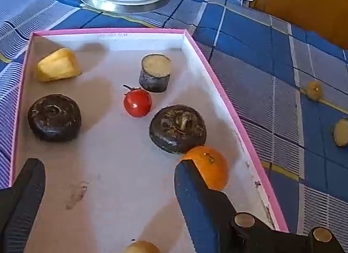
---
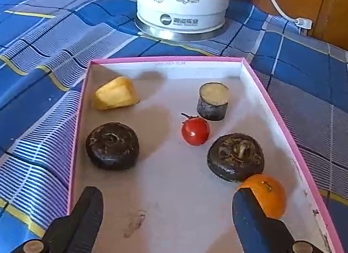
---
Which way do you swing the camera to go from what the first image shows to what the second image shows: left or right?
Left
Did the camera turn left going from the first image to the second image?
Yes
